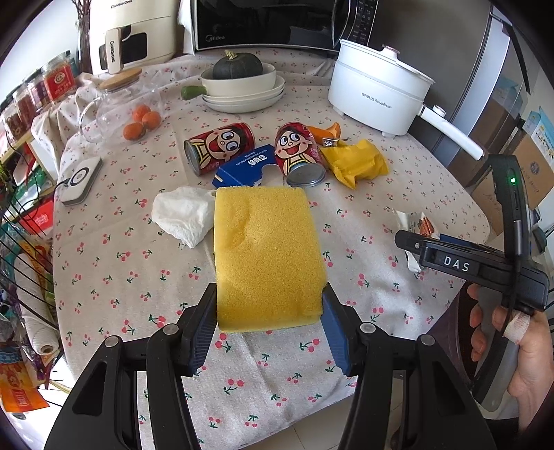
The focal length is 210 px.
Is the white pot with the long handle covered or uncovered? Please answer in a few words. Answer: Covered with its lid
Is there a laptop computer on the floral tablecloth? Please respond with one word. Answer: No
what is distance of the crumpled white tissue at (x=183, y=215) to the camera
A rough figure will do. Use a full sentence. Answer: The crumpled white tissue at (x=183, y=215) sits 20 cm from the camera.
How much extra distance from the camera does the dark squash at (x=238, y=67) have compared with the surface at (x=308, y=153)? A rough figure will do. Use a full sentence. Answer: The dark squash at (x=238, y=67) is farther from the camera than the surface at (x=308, y=153) by 6 cm.
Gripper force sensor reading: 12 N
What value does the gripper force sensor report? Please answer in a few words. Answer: 12 N
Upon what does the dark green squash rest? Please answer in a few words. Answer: The stacked white bowls
